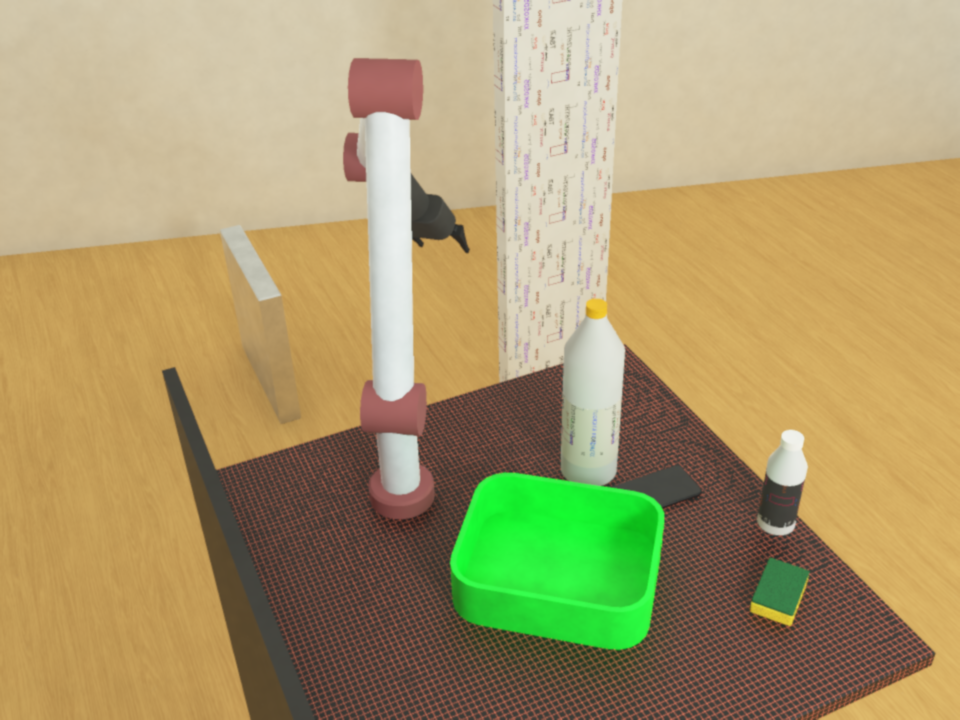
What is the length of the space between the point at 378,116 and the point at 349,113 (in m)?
2.558

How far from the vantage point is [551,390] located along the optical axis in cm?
184.7

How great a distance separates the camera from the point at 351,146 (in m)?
1.612

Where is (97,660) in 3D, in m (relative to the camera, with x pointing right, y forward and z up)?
(-0.875, 2.437, -0.688)

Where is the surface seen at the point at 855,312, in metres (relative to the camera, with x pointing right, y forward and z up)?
(1.229, 3.487, 0.156)

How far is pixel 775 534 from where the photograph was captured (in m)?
1.560

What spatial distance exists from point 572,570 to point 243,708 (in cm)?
113.8

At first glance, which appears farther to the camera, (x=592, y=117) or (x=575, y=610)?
(x=592, y=117)

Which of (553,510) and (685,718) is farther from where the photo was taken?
(553,510)

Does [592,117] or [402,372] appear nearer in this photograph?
[402,372]

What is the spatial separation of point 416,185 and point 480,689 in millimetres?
792

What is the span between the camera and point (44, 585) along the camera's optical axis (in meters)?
2.624

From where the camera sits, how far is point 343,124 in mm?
3839

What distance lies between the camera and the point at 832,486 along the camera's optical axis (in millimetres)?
2836

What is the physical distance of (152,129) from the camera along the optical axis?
373.3 cm

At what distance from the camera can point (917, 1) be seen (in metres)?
3.929

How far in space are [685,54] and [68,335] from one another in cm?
237.9
